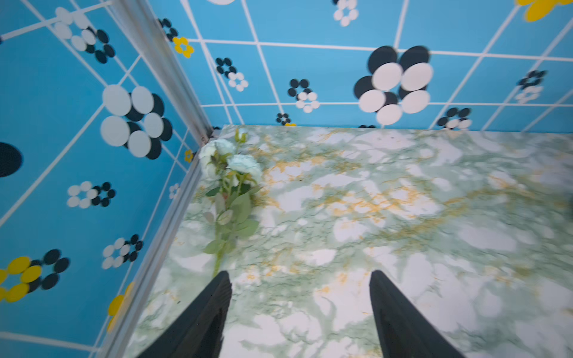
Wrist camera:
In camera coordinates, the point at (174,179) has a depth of 45.5 cm.
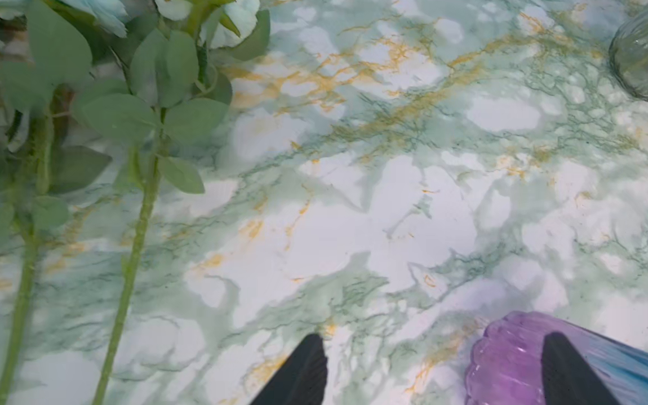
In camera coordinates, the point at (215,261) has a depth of 32.3 cm.
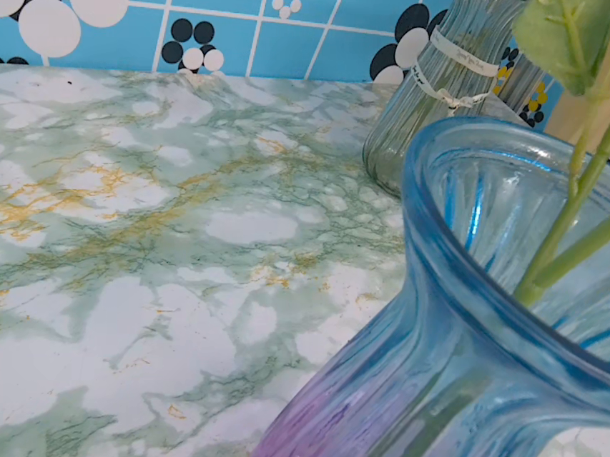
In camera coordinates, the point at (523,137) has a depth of 17.1 cm.
